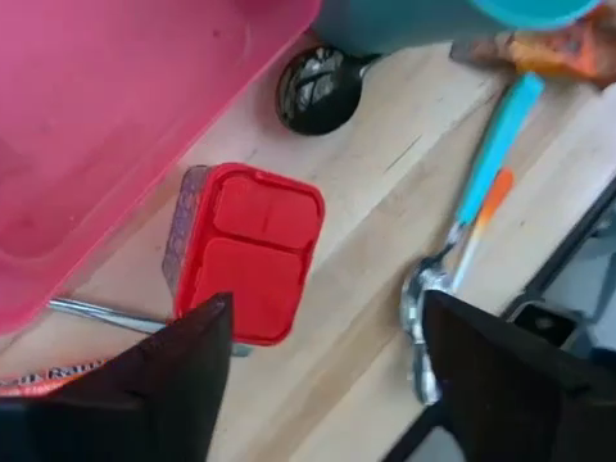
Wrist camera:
- Should the gripper move to the right or to the left in order to line up with the pink bin located at (46, 141)?
- left
- Up or down in the image: which way must the smoked paprika tin located at (250, 250) move to reach the pink bin located at (46, 141)?
- up
- which way from the gripper is the smoked paprika tin located at (250, 250) in the image, left or right?
- left
